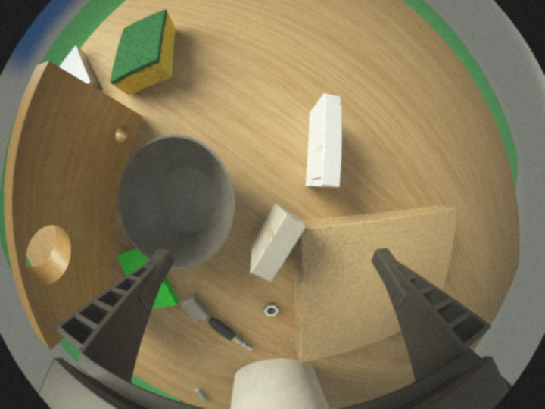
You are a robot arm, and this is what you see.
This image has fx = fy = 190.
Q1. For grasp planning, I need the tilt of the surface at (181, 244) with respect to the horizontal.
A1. 54 deg

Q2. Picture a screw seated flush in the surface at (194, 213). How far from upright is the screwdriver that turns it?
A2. 0 deg

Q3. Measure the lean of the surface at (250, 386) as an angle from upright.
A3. 2 deg

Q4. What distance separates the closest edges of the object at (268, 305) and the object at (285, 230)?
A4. 5.7 cm

